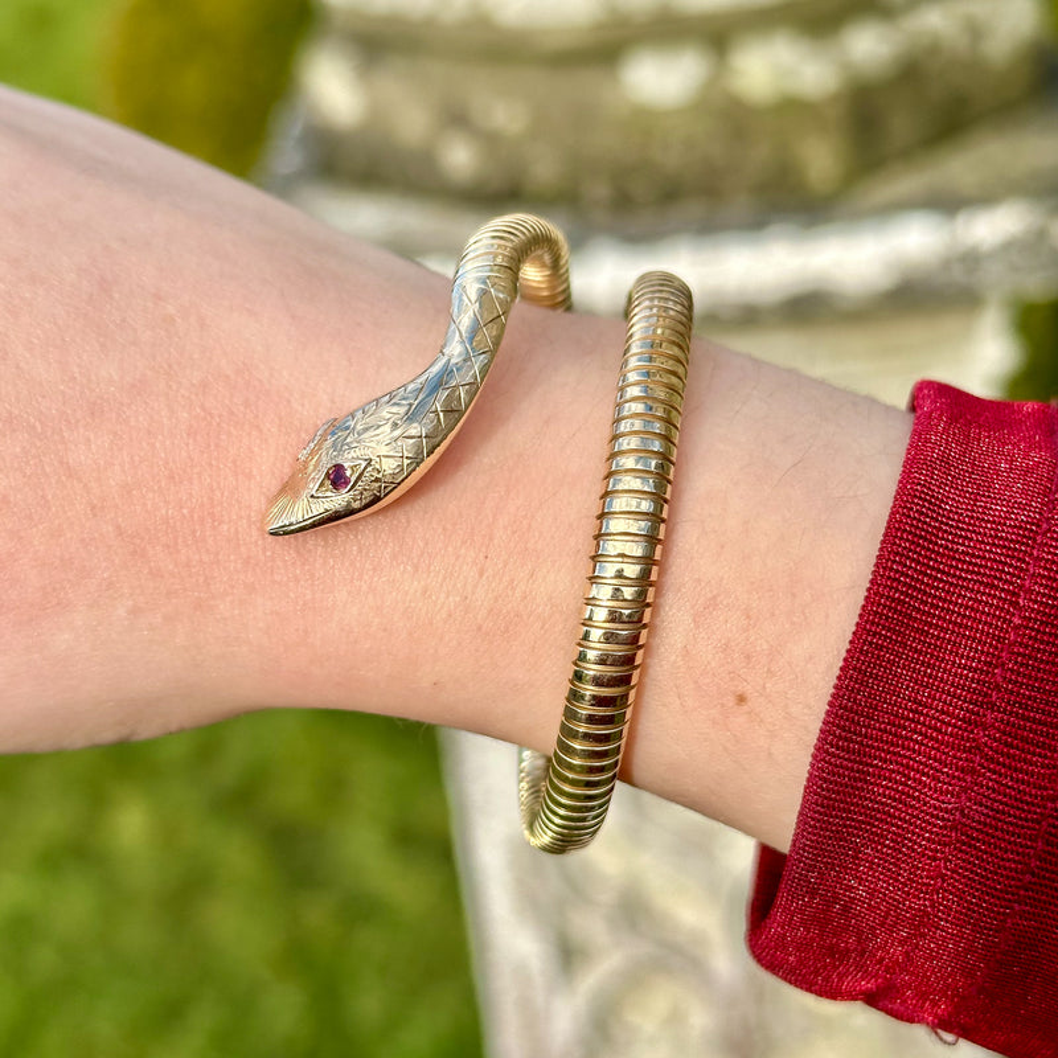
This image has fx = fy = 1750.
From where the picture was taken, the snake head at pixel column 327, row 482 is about 192 mm away.
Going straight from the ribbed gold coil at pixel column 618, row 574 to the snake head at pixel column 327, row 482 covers 34 mm.
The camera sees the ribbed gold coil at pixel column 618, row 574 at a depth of 187 mm.
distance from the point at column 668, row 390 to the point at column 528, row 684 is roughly 36 mm
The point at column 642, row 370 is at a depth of 193 mm.
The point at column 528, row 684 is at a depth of 197 mm.
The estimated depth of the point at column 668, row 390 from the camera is 192 mm.
